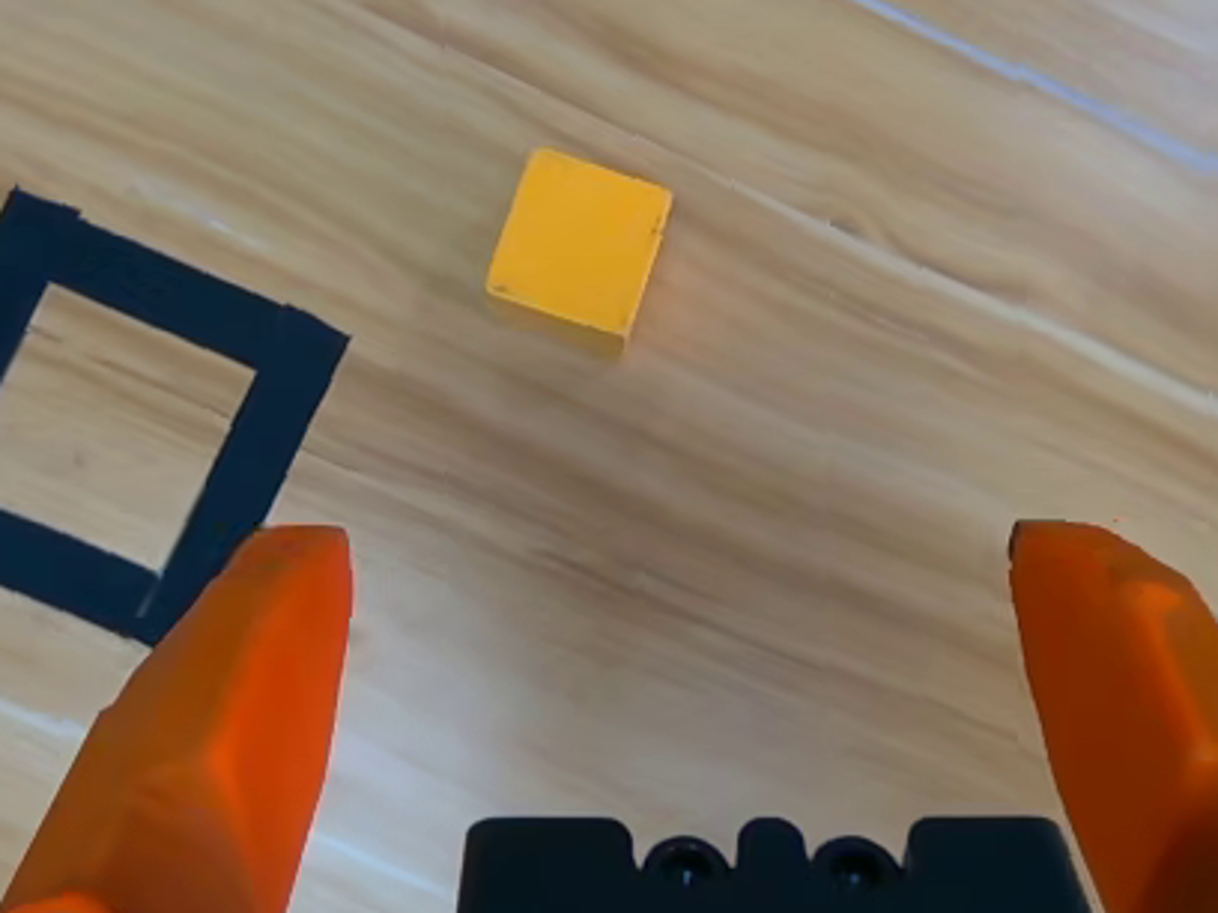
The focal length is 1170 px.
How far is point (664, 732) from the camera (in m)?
0.332
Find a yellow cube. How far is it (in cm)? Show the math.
Pixel: (580, 243)
Opposite edges: (554, 317), (604, 167)
Size in the image = sqrt((604 - 554)**2 + (317 - 167)**2) = 158 px
Physical size ~ 4.1 cm
Depth = focal length * physical size / size in the image = 1170 * 4.1 / 158 = 30.4 cm
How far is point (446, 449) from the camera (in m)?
0.330
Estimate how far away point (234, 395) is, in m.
0.326
